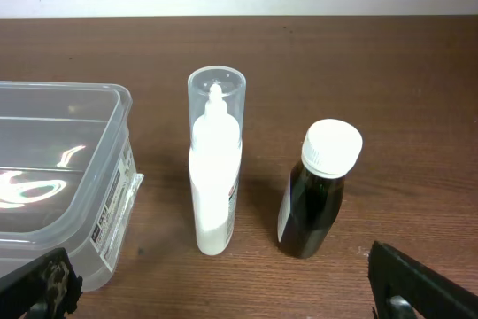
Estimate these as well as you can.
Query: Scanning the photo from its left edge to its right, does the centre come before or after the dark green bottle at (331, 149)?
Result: before
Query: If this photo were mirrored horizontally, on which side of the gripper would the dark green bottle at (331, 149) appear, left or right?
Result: left
